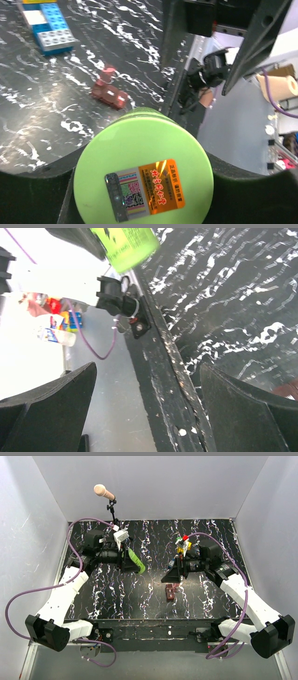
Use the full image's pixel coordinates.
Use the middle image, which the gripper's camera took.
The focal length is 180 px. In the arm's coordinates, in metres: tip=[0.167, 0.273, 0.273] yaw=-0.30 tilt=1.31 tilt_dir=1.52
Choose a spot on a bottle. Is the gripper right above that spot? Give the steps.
Bottle: pixel (125, 244)
Where the gripper would land: (245, 389)
Error right in the picture ≈ 0.011 m, after correcting for the viewing angle (in raw pixels, the point is left of the landing spot)
Error up in the picture ≈ 0.091 m
Picture right, in the arm's axes = (cos(yaw), sin(yaw)) = (cos(-0.30), sin(-0.30)) = (0.955, -0.296)
Picture up, in the arm's axes = (-sin(yaw), cos(yaw)) = (0.296, 0.955)
Move = error right × picture right + error up × picture up = 0.011 × (0.955, -0.296) + 0.091 × (0.296, 0.955) = (0.037, 0.084) m
Target = tip + move = (0.167, 0.273) + (0.037, 0.084) = (0.204, 0.357) m
Distance to move = √(0.037² + 0.084²) = 0.092 m
Lined up (within 0.02 m)? 0.092 ≥ 0.02, so no
